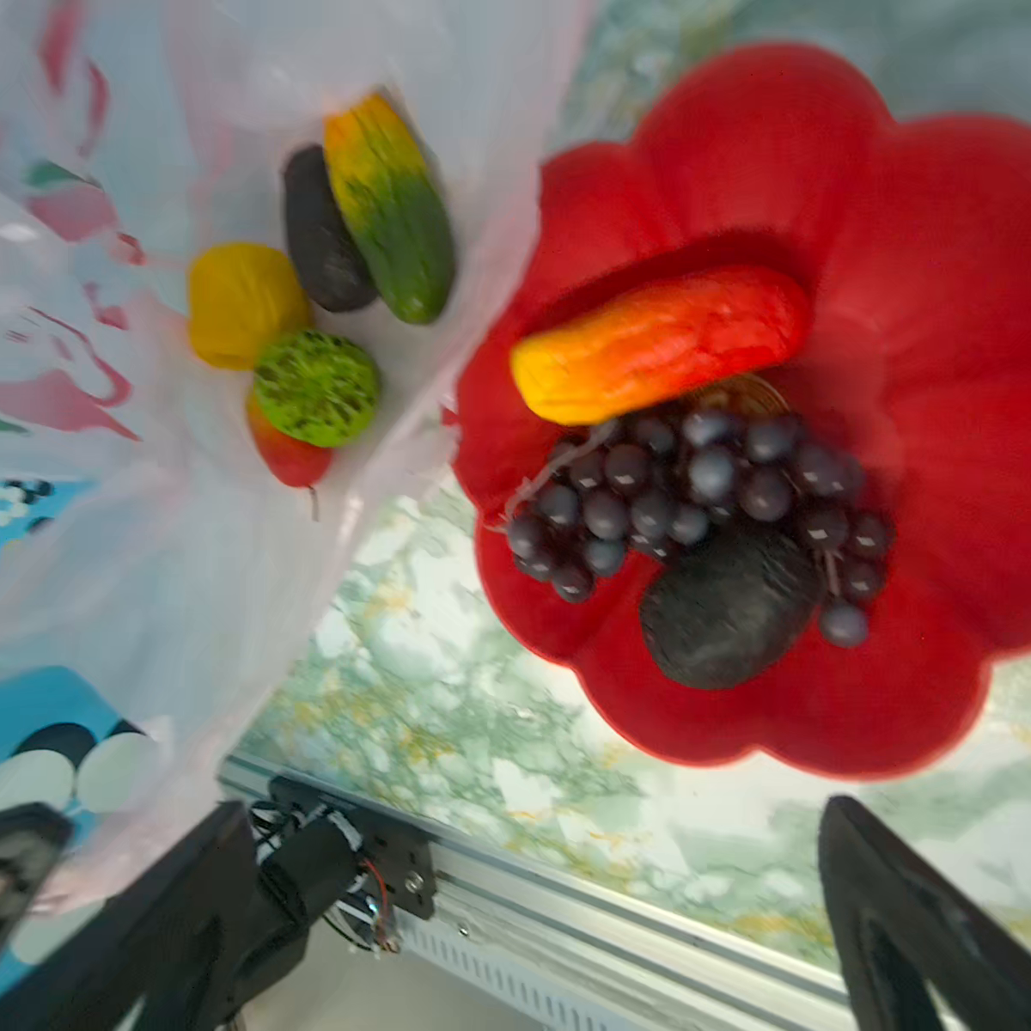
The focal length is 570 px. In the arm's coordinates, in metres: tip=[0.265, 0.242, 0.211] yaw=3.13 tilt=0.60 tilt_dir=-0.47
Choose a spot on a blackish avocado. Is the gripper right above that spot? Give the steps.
Blackish avocado: pixel (730, 603)
Where the gripper would land: (726, 575)
Error right in the image ≈ 0.003 m
Error up in the image ≈ -0.009 m
Image right, in the arm's axes = (cos(yaw), sin(yaw)) = (cos(3.13), sin(3.13)) = (-1.000, 0.012)
Image up, in the arm's axes = (-sin(yaw), cos(yaw)) = (-0.012, -1.000)
Move = error right * image right + error up * image up = 0.003 * (-1.000, 0.012) + (-0.009) * (-0.012, -1.000) = (-0.003, 0.009) m
Target = tip + move = (0.265, 0.242) + (-0.003, 0.009) = (0.262, 0.251) m
Length of the move = sqrt((-0.003)^2 + 0.009^2) = 0.009 m
Lined up (within 0.02 m)? 0.009 < 0.02, so yes
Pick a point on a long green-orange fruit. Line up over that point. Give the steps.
Long green-orange fruit: pixel (381, 180)
Where the gripper would land: (726, 575)
Error right in the image ≈ -0.183 m
Error up in the image ≈ 0.158 m
Image right, in the arm's axes = (cos(yaw), sin(yaw)) = (cos(3.13), sin(3.13)) = (-1.000, 0.012)
Image up, in the arm's axes = (-sin(yaw), cos(yaw)) = (-0.012, -1.000)
Move = error right * image right + error up * image up = -0.183 * (-1.000, 0.012) + 0.158 * (-0.012, -1.000) = (0.181, -0.160) m
Target = tip + move = (0.265, 0.242) + (0.181, -0.160) = (0.446, 0.082) m
Length of the move = sqrt(0.181^2 + (-0.160)^2) = 0.242 m
Already lined up (within 0.02 m)? 0.242 >= 0.02, so no
